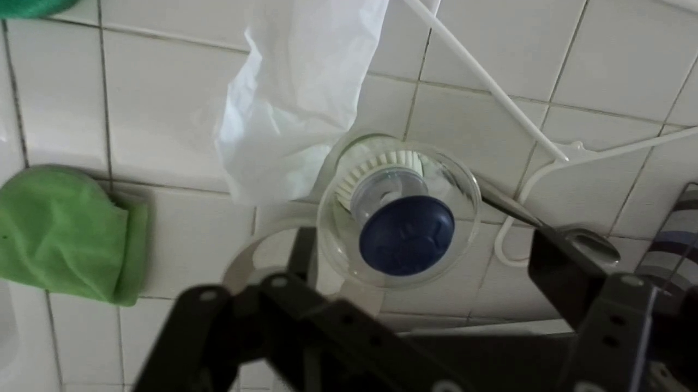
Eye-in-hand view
The z-distance from the camera to the spoon @ (x=592, y=246) is 367 millimeters.
The z-distance from the camera to the tiled worktop @ (x=174, y=233) is 338 millimeters.
The z-distance from the camera to the spot at pixel (x=656, y=30) is 307 millimeters.
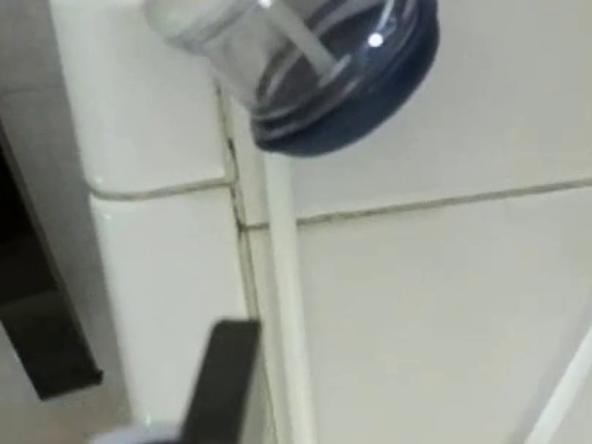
The z-distance from the camera to the tiled counter @ (x=439, y=338) is 335 millimeters.
The z-distance from the camera to the spot at pixel (x=461, y=216) is 321 millimeters.
The z-distance from the camera to the spot at pixel (x=62, y=219) is 1272 millimeters.
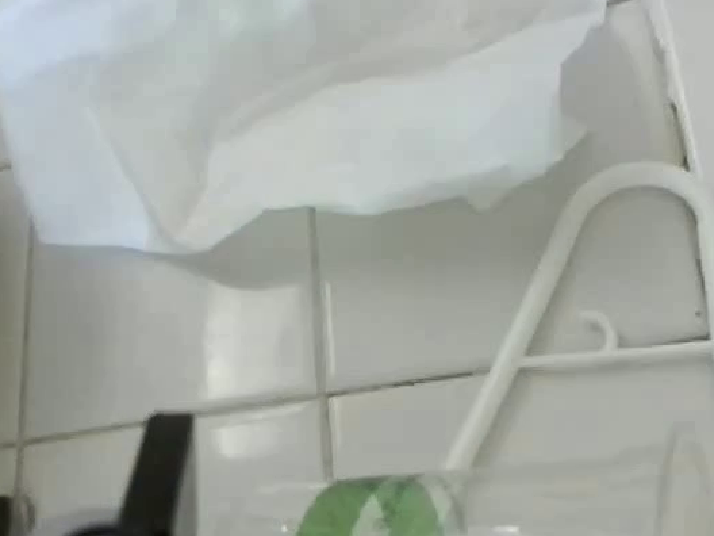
The z-distance from the camera to the spot at pixel (x=304, y=409) is 305 millimeters.
The z-distance from the camera to the crumpled white paper towel @ (x=273, y=119) is 334 millimeters.
The z-distance from the camera to the spot at pixel (x=621, y=209) is 297 millimeters.
